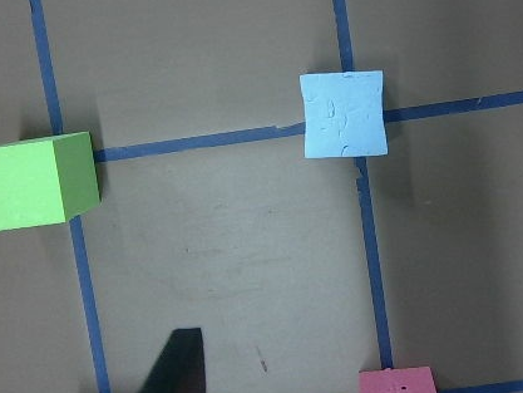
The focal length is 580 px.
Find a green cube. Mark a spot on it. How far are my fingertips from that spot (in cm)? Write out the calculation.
Where the fingertips would meet: at (376, 337), depth ≈ 16.0 cm
Green cube: at (34, 182), depth ≈ 42.7 cm
Ahead = object depth - fingertip depth = 42.7 - 16.0 = 26.7 cm
Right of the fingertips ≈ -23.3 cm
Down from the fingertips ≈ -1.7 cm
Total distance = sqrt(ahead^2 + right^2 + down^2) = sqrt(26.7^2 + (-23.3)^2 + (-1.7)^2) = 35.5 cm
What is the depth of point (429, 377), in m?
0.472
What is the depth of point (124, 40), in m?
0.471
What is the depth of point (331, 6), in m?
0.463
